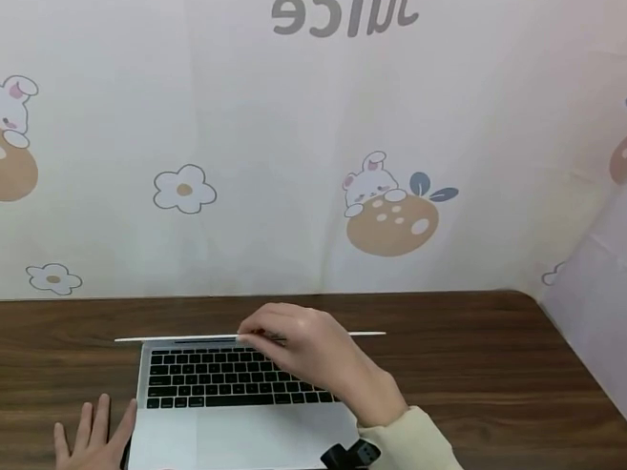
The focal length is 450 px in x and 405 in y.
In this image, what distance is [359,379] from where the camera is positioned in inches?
16.81

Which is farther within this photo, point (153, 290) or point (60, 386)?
point (153, 290)

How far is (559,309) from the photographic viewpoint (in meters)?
0.795

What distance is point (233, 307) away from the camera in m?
0.742

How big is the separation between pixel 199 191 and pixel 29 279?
0.343 meters

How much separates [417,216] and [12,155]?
1.835 feet

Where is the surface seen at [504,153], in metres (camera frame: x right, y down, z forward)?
(0.238, -0.115, 0.639)

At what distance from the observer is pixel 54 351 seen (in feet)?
2.010

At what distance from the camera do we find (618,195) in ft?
2.195

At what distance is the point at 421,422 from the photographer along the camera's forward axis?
418 mm

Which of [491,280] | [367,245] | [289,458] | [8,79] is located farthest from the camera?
[491,280]

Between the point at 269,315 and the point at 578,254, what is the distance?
52.4 centimetres

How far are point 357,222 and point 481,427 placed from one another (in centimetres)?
34.6

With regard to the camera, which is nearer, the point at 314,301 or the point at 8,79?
the point at 8,79

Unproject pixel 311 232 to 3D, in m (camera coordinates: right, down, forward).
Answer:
(-0.004, -0.004, 0.686)

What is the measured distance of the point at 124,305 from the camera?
2.362 ft

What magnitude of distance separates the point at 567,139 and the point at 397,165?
0.194m

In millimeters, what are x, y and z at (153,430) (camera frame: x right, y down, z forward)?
(-204, 281, 535)

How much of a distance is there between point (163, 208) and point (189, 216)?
0.040m

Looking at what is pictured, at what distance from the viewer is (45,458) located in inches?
19.44

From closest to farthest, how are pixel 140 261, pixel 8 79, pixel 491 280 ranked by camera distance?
pixel 8 79 < pixel 140 261 < pixel 491 280

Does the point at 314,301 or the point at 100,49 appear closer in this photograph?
the point at 100,49

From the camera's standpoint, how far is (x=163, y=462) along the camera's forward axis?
1.655 ft
